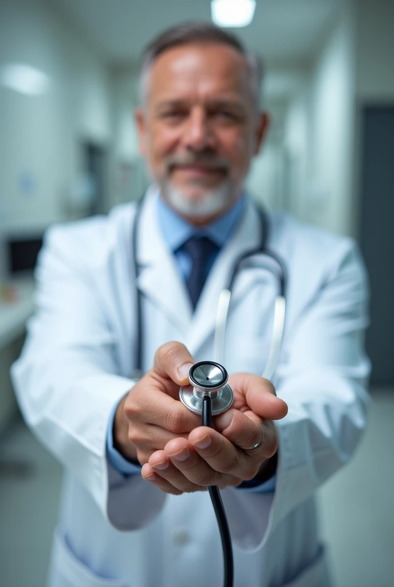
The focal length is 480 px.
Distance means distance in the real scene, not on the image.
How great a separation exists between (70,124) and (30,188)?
0.73 meters

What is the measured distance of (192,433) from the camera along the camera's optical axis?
251mm

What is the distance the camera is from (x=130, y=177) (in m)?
3.55

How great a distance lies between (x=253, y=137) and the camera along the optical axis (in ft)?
1.96

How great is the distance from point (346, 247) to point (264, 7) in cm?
79

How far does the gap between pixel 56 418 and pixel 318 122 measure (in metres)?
2.90

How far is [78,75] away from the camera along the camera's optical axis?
112 inches

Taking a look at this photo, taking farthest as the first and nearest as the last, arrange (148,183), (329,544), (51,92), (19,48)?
(148,183)
(51,92)
(19,48)
(329,544)

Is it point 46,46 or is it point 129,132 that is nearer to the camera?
point 46,46

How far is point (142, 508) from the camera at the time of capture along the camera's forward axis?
1.38 feet

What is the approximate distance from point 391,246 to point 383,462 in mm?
1023

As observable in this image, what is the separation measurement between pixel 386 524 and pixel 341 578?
1.36 feet

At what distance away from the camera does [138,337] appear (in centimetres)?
56

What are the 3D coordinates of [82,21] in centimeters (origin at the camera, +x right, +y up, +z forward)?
(-51, 122, 218)

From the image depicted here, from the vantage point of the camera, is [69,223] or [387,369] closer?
[387,369]

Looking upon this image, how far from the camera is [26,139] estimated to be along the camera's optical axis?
2184 millimetres

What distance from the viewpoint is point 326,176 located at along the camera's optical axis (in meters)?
2.73

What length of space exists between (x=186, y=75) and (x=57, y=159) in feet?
7.42

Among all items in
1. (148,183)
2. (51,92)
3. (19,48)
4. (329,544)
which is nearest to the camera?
(329,544)

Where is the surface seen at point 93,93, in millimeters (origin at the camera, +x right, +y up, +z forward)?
(-672, 1293, 3123)

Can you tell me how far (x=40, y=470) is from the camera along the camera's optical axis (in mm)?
1680

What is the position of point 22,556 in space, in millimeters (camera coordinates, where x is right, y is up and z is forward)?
(-414, -621, 1144)

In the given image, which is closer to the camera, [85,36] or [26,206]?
[26,206]
